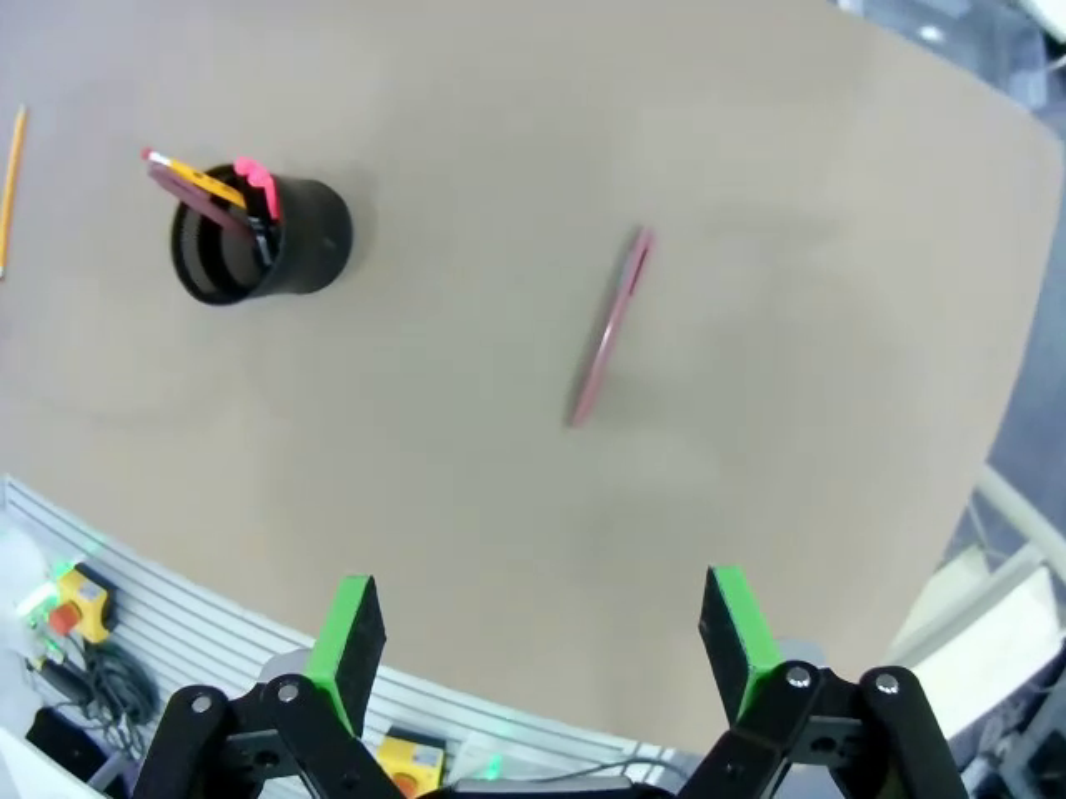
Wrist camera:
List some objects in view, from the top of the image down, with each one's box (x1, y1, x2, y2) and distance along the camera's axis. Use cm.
1. yellow pencil: [142, 148, 247, 210]; 28.7 cm
2. black mesh pencil cup: [172, 165, 353, 306]; 34.5 cm
3. pink marker: [248, 166, 280, 221]; 27.9 cm
4. pink pen: [570, 228, 655, 426]; 37.6 cm

